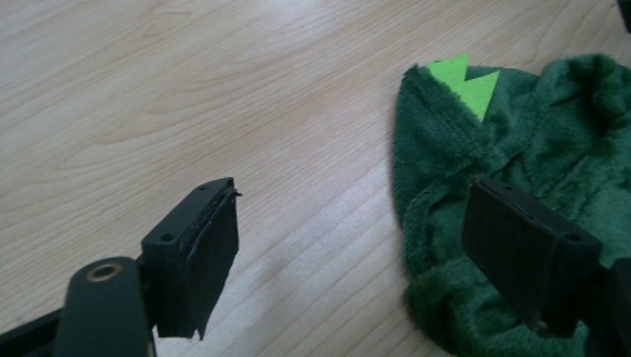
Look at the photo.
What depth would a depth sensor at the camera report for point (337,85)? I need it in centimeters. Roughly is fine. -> 18 cm
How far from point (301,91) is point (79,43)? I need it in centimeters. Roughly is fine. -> 14 cm
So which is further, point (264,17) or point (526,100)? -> Point (264,17)
